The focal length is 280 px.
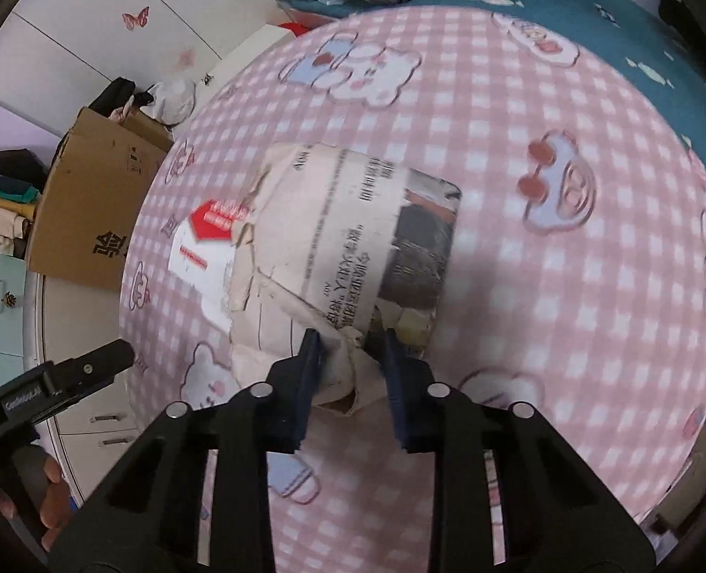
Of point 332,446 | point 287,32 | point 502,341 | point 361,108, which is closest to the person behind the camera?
point 502,341

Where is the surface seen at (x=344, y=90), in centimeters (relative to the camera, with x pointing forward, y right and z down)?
(17.4, -0.6, -14.4)

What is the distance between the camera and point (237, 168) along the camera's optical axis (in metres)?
0.200

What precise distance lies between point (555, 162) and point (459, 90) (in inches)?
3.03

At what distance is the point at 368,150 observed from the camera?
15.9 cm

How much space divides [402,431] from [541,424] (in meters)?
0.040

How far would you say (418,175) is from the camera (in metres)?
0.135

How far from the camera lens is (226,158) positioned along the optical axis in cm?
20.8

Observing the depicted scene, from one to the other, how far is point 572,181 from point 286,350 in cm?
17.1

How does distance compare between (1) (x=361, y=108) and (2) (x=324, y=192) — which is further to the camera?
(1) (x=361, y=108)

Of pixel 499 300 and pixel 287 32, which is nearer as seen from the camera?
pixel 499 300

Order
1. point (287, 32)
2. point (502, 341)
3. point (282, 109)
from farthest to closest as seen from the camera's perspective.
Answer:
1. point (287, 32)
2. point (282, 109)
3. point (502, 341)

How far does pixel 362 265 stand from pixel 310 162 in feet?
0.199

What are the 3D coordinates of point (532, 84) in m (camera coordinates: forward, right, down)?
(0.122, 0.120, -0.130)

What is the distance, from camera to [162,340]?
0.206 meters

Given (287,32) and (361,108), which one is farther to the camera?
(287,32)

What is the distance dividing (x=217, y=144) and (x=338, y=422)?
24.9 cm

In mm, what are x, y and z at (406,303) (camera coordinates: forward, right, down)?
(128, 24, 8)

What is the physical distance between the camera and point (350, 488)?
5.20 inches

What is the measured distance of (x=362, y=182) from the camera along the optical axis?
13.2 cm

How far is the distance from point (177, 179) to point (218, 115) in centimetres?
7.8

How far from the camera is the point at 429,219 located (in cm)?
13.1

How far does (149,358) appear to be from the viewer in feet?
0.696
